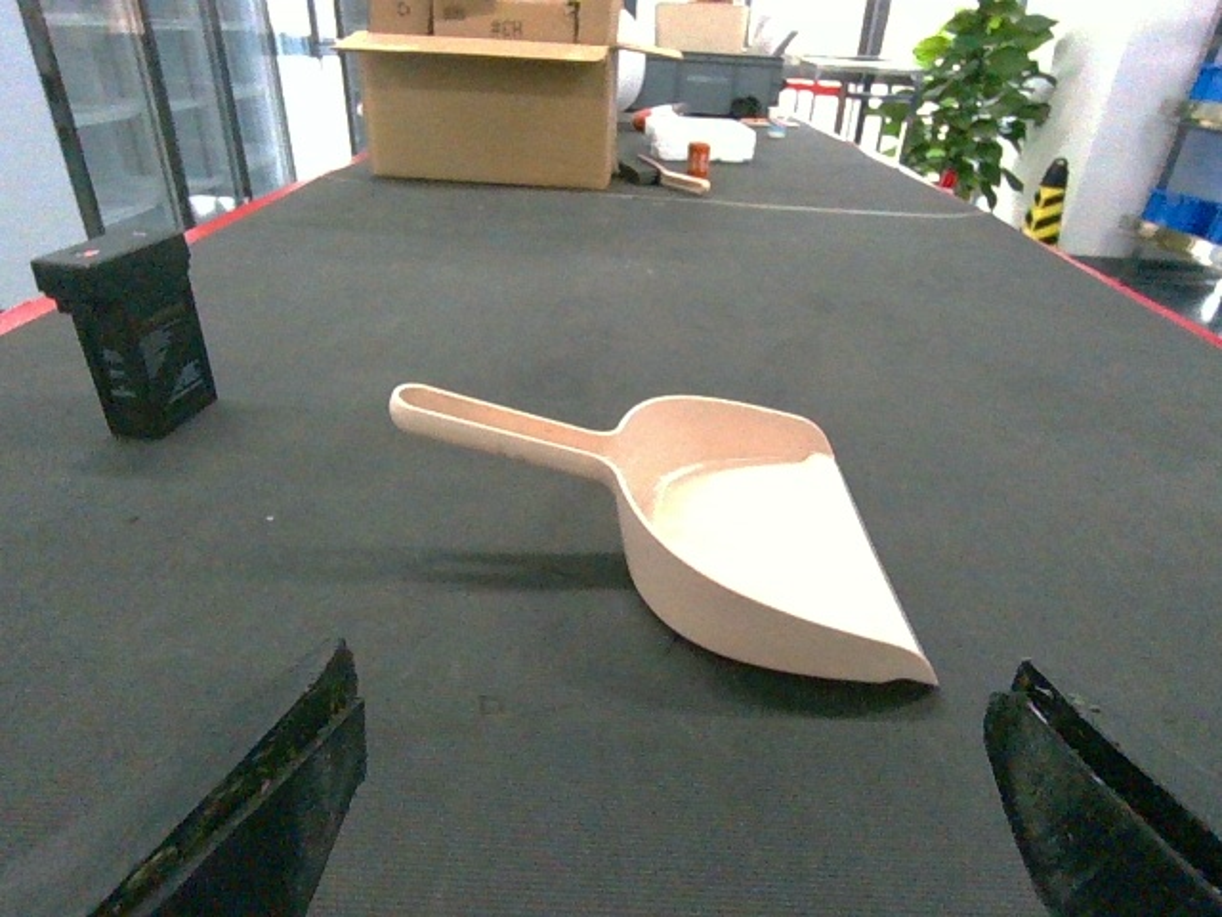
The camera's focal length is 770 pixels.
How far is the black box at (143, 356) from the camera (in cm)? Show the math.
True size ≈ 14.1 cm
Opposite edges: (102, 237), (169, 432)
Size in pixels = sqrt((169 - 102)^2 + (432 - 237)^2) = 206 px
Distance = focal length * true size / size in pixels = 770 * 14.1 / 206 = 52.7 cm
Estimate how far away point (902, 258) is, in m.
1.10
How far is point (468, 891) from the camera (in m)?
0.28
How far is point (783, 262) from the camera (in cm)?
108.2
